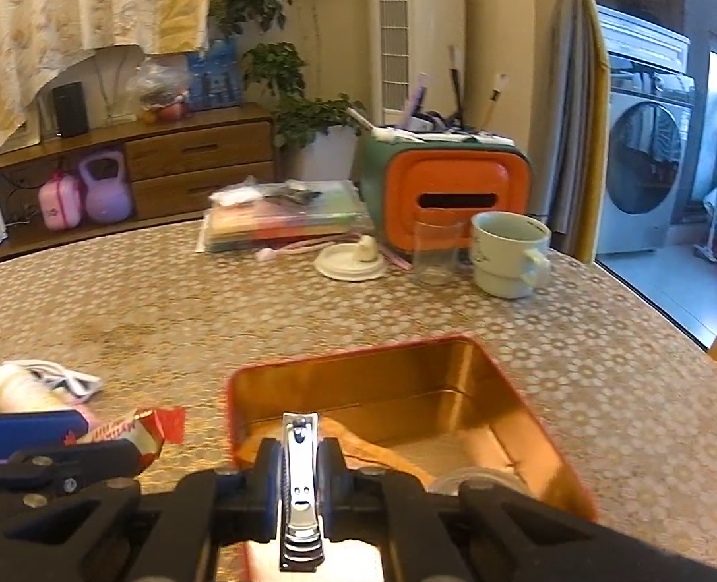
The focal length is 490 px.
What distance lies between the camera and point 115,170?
5.120 ft

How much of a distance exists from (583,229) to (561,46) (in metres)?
0.592

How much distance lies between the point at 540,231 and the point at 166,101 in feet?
4.901

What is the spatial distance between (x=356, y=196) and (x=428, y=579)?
2.090ft

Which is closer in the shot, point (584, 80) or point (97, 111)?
point (584, 80)

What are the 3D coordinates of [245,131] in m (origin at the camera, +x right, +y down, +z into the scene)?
(-0.376, -0.556, 1.603)

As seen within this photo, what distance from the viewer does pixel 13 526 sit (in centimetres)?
5.7

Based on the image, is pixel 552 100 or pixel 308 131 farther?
pixel 308 131

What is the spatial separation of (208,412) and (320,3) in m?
1.719

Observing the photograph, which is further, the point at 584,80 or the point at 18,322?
the point at 584,80

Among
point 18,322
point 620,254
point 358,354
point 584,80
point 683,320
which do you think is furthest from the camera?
point 620,254

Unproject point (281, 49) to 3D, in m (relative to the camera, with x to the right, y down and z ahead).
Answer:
(-0.260, -0.903, 1.656)

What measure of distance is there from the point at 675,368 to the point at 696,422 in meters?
0.082

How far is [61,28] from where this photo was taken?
4.515ft

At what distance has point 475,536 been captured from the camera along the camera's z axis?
0.077 meters

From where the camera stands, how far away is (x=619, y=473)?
12.41 inches

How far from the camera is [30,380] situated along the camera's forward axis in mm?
333

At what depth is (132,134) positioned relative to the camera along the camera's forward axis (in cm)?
150.5

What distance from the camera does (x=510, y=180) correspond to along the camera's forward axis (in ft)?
1.859

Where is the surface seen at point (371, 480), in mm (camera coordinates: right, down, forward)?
(3, 38, 94)

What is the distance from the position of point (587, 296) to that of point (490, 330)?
0.527 feet

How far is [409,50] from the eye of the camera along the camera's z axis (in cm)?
158.5

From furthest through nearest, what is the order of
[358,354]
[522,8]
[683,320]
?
[683,320], [522,8], [358,354]
